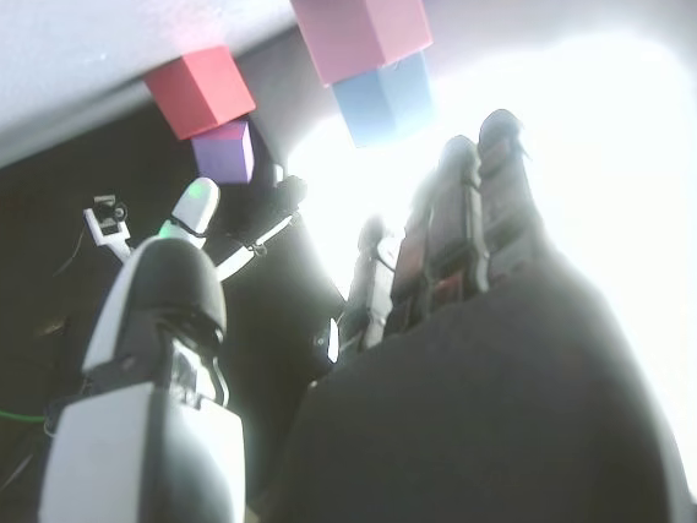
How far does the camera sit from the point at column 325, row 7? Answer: 0.278 metres
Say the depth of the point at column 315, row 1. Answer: 0.280 metres
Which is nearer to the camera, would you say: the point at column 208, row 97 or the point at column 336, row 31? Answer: the point at column 336, row 31
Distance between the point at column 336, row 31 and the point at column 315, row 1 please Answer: 0.023 metres
